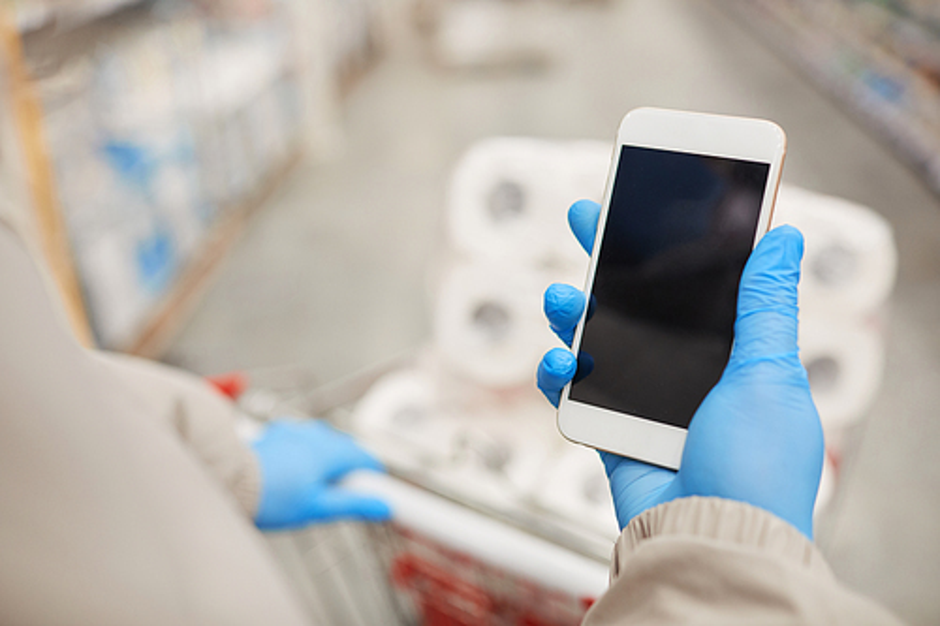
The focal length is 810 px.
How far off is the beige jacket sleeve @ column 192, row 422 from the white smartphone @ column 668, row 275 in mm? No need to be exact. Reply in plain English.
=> A string stretched from the white smartphone @ column 668, row 275 to the beige jacket sleeve @ column 192, row 422 would measure 396 mm.
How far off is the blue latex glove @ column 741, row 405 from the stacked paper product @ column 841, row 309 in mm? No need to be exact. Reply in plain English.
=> A string stretched from the stacked paper product @ column 841, row 309 to the blue latex glove @ column 741, row 405 would measure 404 mm.
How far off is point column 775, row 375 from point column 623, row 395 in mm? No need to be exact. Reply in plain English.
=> A string stretched from point column 623, row 395 to point column 775, row 375 would measure 59 mm.
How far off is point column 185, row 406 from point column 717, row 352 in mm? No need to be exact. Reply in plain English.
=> A string stretched from point column 717, row 352 to point column 185, row 406 would measure 406 mm.
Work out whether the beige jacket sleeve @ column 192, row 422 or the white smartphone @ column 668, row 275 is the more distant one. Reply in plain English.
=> For the beige jacket sleeve @ column 192, row 422 versus the white smartphone @ column 668, row 275, the deeper object is the beige jacket sleeve.
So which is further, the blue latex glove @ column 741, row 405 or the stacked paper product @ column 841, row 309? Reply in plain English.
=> From the camera's viewpoint, the farther of the blue latex glove @ column 741, row 405 and the stacked paper product @ column 841, row 309 is the stacked paper product.
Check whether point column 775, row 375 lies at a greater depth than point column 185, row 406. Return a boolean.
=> false
